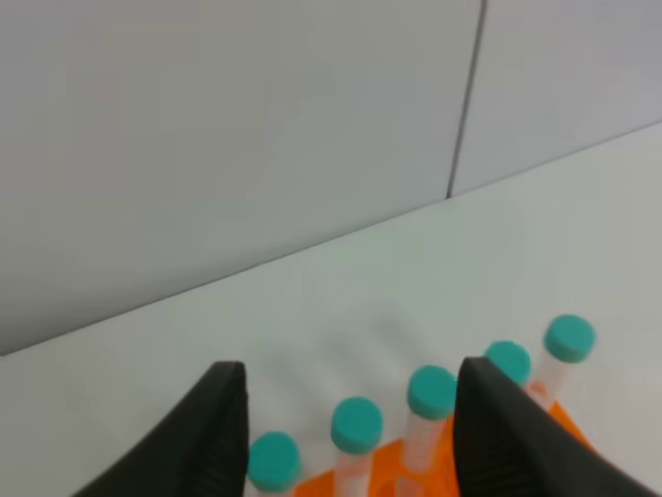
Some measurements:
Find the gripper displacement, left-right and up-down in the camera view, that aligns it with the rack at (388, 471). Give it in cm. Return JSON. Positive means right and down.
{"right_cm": 2.2, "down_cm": 13.8}

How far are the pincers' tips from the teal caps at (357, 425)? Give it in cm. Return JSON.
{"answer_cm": 12.3}

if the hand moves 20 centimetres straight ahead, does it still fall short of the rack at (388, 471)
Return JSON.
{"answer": false}

